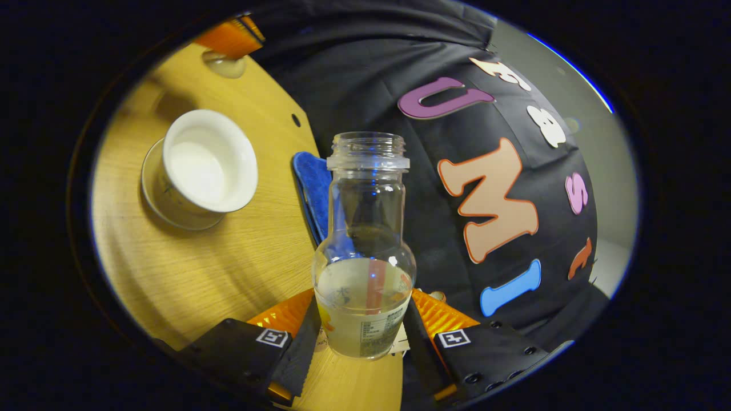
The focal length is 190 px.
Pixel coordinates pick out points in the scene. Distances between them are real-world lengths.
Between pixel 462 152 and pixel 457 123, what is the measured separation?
128 mm

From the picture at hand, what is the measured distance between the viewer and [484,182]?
478mm

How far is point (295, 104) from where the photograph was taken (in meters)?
0.59

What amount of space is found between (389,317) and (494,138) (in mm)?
678

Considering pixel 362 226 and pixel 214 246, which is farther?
pixel 214 246

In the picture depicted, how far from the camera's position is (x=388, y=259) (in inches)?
3.49

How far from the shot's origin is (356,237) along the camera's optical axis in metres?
0.09

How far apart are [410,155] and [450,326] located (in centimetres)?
53.8

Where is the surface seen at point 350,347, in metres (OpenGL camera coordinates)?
(-0.011, -0.110, -0.095)

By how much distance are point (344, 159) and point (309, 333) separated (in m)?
0.11

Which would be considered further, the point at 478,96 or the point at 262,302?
the point at 478,96

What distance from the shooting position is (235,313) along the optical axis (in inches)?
4.29

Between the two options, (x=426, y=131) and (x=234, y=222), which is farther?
(x=426, y=131)

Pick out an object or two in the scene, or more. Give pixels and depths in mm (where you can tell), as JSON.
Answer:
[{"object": "teacup", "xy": [208, 162]}, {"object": "lid", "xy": [226, 65]}, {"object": "bottle", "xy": [365, 257], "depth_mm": 87}]

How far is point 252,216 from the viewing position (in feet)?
0.69

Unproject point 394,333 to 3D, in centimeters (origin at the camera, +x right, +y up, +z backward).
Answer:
(2.1, -10.1, -10.3)

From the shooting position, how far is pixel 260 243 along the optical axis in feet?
0.65

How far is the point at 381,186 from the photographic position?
0.275 ft
